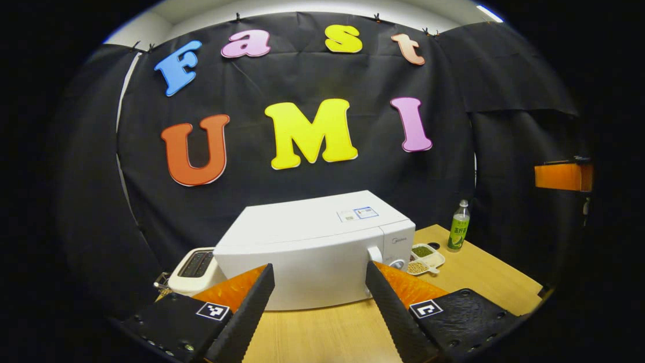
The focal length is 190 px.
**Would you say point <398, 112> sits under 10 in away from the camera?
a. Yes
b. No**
b.

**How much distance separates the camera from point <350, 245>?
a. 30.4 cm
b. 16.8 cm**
a.

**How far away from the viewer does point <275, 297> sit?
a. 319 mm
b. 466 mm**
a.

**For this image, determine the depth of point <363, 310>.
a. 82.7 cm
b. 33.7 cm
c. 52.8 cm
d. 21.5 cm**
b.

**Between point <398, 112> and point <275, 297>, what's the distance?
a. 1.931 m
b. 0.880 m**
b.

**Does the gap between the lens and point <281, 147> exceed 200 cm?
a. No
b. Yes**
a.

